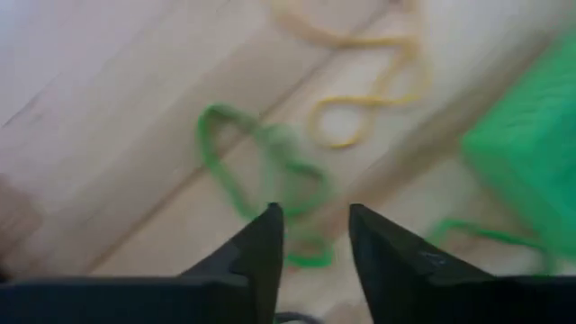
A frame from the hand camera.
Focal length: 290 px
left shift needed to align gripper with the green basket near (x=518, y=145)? no
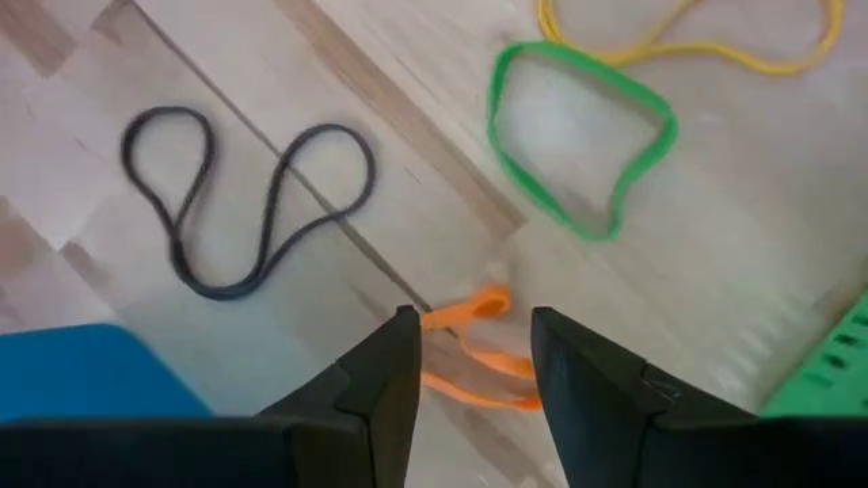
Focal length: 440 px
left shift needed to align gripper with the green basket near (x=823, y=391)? no
